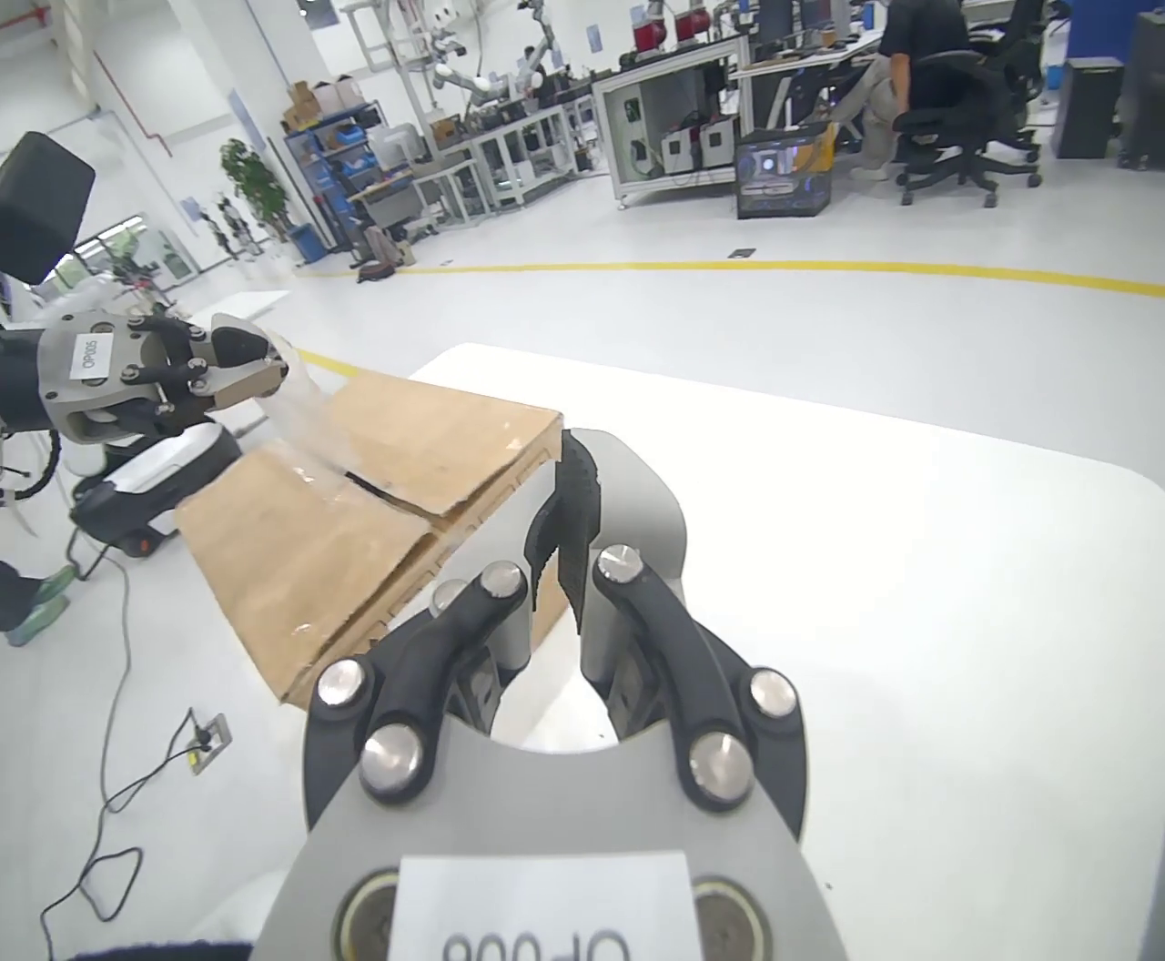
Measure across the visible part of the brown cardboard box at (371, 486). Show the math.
True size ≈ 23.2 cm
Endpoints: (228, 619), (471, 394)
Size in pixels = √((471 − 228)² + (619 − 394)²) = 331 px
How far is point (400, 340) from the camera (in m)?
2.772
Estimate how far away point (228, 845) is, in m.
0.879
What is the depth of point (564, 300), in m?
2.464
